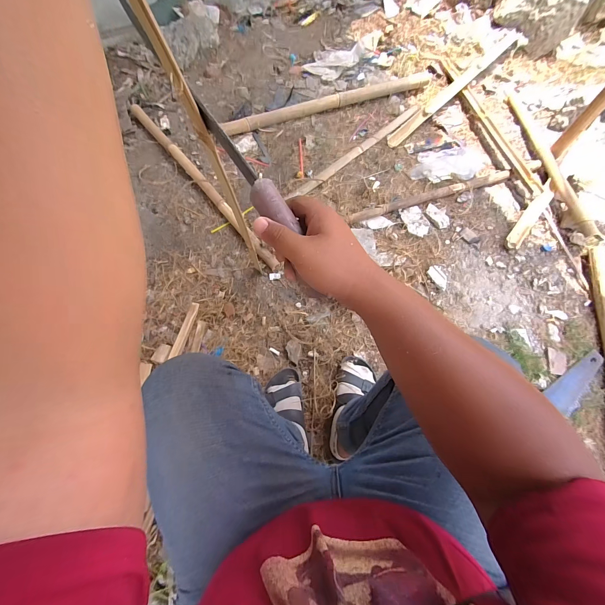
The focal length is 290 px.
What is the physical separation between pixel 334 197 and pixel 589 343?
0.863 metres

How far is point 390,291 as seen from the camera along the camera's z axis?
0.827 ft

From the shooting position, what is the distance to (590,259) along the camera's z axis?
890mm

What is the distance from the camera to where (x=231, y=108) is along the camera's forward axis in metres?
1.150

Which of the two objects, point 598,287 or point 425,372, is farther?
point 598,287

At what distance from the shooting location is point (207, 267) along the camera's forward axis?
938 millimetres

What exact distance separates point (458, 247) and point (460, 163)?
0.325m

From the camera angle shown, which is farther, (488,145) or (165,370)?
(488,145)

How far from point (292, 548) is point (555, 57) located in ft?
6.517

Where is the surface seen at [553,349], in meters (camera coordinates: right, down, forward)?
(0.685, 0.127, 0.786)

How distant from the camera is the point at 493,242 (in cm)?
93.7

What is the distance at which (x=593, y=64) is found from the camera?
1243 millimetres

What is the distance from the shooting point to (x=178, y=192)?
1024 mm

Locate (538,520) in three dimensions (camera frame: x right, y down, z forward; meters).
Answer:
(0.169, 0.156, 0.206)

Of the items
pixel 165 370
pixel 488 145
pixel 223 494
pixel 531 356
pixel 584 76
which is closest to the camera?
pixel 223 494

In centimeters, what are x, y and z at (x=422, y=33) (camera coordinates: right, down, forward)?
(55.7, -124.8, 133.7)

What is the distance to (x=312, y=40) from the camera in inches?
53.07

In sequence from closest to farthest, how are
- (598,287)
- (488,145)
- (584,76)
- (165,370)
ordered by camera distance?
(165,370)
(598,287)
(488,145)
(584,76)

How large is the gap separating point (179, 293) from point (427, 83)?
4.280ft

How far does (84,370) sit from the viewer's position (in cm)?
12.5

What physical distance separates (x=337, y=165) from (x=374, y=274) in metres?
0.930

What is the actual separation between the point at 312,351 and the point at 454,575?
1.869ft

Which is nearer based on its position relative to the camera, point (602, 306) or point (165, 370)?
point (165, 370)
